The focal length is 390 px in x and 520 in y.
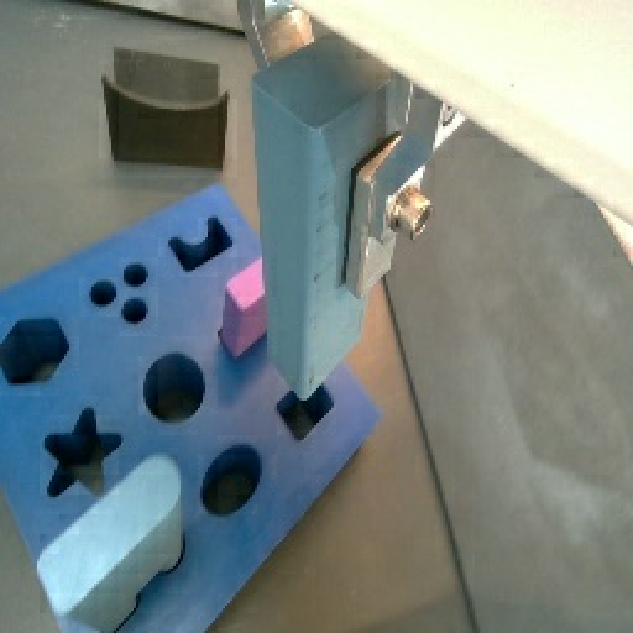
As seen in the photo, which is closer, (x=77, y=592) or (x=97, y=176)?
(x=77, y=592)

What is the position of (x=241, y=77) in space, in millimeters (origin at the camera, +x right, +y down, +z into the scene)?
(-96, -256, 545)

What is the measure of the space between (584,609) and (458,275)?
234 mm

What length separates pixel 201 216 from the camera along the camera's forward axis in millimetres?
355

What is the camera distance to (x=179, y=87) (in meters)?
0.473

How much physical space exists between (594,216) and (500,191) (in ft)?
0.283

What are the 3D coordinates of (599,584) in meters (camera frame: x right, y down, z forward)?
(0.213, 0.146, 0.282)

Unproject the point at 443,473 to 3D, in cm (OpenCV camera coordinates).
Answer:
(12.4, 10.7, 35.6)

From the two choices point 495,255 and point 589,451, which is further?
point 495,255

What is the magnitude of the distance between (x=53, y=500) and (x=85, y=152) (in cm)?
29.8

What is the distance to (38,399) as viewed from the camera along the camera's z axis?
253 mm

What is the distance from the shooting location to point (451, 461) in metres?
0.356

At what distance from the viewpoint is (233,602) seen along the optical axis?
27.8 centimetres

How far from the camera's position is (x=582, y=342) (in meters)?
0.329

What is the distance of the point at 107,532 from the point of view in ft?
0.480

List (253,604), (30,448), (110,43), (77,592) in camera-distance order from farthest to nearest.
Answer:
(110,43) → (253,604) → (30,448) → (77,592)

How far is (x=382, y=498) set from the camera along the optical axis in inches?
13.39

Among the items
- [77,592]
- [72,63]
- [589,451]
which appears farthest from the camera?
[72,63]

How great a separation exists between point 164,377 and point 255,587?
0.139 m

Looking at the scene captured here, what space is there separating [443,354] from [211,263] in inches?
9.24

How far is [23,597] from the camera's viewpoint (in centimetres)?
24.9

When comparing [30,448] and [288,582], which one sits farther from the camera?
[288,582]

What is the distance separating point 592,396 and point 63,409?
401 millimetres
